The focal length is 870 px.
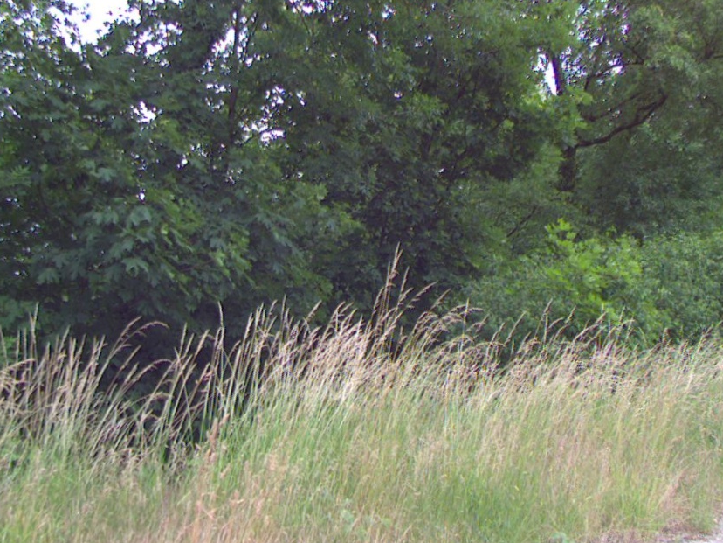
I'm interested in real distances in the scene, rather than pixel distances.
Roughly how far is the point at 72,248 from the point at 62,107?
1943mm

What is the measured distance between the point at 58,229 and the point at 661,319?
7.10 meters

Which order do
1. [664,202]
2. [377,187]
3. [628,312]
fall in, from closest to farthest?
[628,312] → [377,187] → [664,202]

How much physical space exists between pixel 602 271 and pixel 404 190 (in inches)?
128

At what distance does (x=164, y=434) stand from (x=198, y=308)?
2.01 metres

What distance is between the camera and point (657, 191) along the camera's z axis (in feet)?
67.5

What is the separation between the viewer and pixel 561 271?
9.75m

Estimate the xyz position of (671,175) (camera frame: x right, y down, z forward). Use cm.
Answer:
(625, -188, 1908)

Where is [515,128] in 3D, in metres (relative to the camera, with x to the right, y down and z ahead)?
(2.09, -1.91, 12.68)

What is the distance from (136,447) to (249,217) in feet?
12.4

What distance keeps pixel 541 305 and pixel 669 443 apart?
3.09m

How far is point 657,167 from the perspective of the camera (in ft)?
63.0

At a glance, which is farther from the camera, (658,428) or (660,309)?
(660,309)

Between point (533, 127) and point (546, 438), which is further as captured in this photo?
point (533, 127)

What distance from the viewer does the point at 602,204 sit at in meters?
19.9

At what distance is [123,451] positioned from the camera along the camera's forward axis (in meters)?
11.3

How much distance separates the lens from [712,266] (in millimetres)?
13317

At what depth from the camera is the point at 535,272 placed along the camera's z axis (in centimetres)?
1143

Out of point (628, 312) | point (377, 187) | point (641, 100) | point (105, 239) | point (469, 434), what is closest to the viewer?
point (469, 434)

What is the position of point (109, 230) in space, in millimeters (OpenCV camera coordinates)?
(-2439, -385, 8148)

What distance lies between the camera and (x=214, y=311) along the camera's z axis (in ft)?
32.1

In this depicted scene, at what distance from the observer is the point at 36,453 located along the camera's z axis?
1037cm

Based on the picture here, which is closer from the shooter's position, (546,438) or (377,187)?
(546,438)
